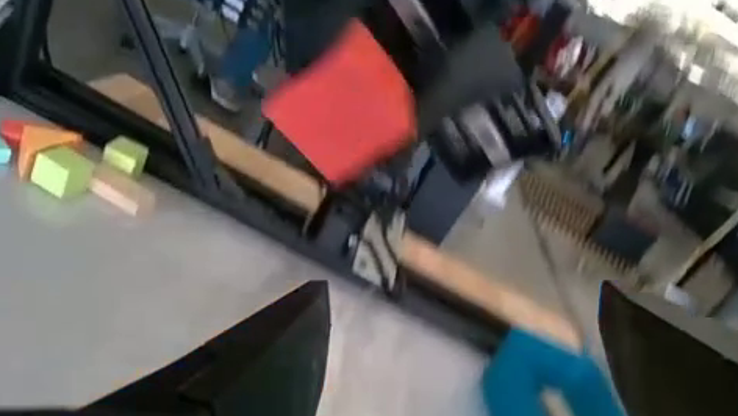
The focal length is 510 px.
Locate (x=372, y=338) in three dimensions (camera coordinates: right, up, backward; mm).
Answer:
(5, -130, -506)

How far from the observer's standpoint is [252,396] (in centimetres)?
7.0

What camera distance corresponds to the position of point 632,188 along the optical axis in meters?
3.924

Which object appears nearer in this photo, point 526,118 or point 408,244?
point 526,118

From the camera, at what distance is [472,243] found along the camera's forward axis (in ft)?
10.028

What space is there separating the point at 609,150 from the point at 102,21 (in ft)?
11.424

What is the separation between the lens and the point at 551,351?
1.751ft

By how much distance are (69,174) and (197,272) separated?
0.135m

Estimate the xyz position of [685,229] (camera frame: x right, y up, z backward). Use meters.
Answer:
(2.416, -0.159, -3.694)

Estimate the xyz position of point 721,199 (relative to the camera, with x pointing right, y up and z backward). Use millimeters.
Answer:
(2570, 66, -3510)

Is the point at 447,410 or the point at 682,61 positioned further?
the point at 682,61

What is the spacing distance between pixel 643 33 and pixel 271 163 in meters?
3.704

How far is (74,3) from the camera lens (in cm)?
234.7

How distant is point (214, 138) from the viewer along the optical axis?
68.2 cm

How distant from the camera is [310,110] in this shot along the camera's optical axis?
14.6cm

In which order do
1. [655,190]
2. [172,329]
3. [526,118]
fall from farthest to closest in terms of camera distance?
1. [655,190]
2. [172,329]
3. [526,118]

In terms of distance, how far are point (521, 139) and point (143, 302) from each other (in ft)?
1.051

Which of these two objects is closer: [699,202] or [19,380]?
[19,380]

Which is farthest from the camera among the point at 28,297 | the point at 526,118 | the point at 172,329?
the point at 172,329

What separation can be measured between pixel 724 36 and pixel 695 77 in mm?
303

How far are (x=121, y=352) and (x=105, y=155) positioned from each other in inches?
8.80

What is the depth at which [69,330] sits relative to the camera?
35.7 cm

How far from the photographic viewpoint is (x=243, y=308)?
1.495 ft
